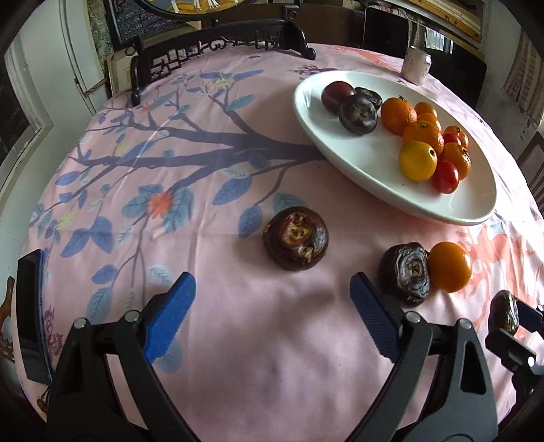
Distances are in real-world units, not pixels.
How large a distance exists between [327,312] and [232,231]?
0.272ft

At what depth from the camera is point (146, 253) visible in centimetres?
13.4

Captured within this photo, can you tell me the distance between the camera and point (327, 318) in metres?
0.11

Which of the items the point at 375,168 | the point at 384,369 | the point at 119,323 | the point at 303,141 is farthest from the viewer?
the point at 303,141

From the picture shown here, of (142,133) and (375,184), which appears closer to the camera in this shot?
(375,184)

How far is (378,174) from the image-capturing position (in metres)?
0.16

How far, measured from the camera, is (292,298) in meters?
0.12

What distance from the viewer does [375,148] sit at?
18.0cm

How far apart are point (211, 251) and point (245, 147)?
0.10m

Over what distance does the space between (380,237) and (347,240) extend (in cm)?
2.6

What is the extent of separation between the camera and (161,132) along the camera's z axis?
21.8 centimetres

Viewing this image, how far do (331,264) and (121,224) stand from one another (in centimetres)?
17.3

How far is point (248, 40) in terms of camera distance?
338 mm

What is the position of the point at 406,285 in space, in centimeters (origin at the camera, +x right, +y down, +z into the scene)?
(8.1, 4.2, 10.1)

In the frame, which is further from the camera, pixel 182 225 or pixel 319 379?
pixel 182 225

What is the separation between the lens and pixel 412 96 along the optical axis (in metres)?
0.22

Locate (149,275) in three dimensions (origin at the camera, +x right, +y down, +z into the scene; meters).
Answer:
(-0.086, 0.042, 0.125)
